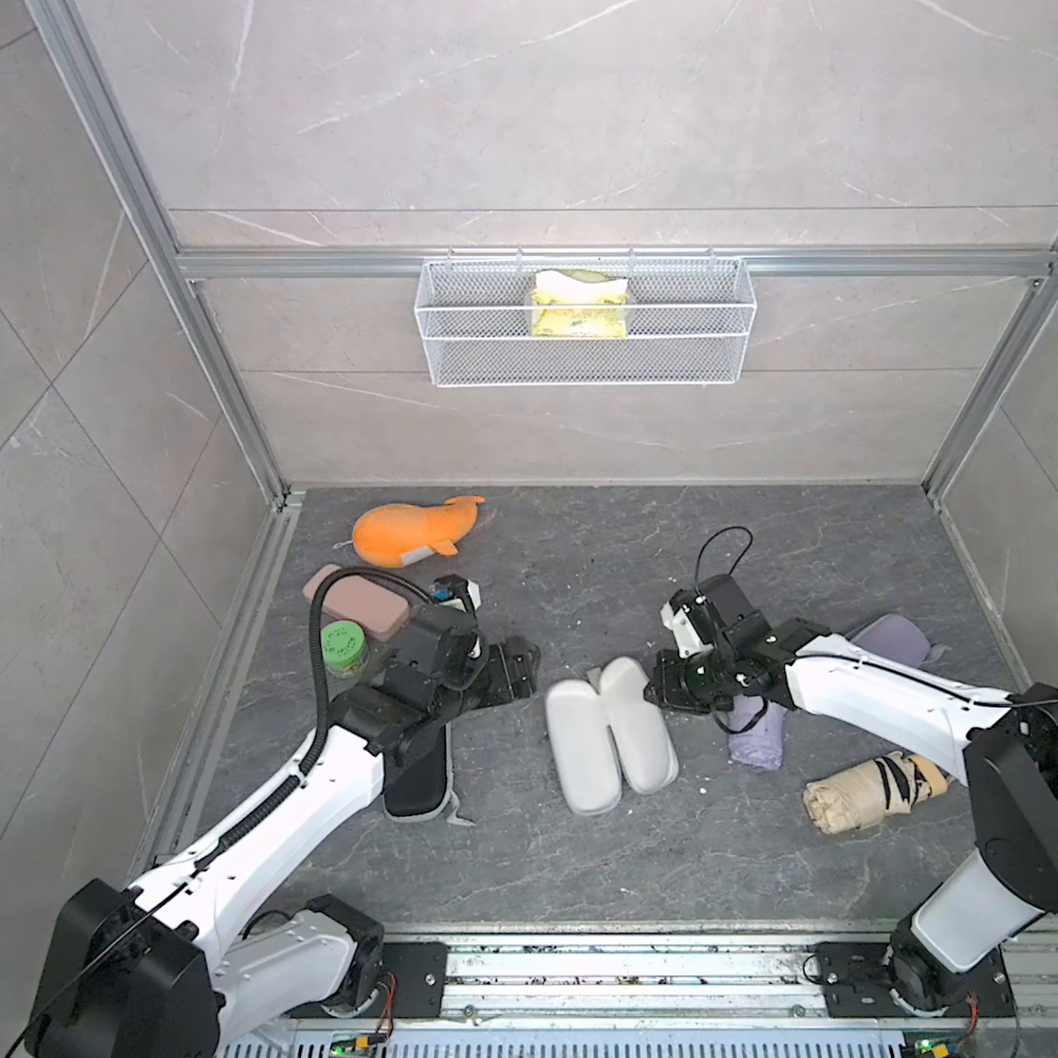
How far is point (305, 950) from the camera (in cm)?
58.7
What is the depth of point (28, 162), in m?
0.703
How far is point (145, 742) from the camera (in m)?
0.901
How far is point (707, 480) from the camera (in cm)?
126.9
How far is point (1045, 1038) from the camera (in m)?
0.720
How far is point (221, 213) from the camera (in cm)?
89.8
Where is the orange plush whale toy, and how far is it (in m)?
(388, 536), 1.091 m
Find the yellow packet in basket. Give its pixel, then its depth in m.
(566, 302), 0.888 m
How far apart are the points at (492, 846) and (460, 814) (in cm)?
5.5
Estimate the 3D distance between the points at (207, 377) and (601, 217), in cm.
63.4
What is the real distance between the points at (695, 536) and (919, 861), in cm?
55.9
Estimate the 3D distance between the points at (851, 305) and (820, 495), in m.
0.341
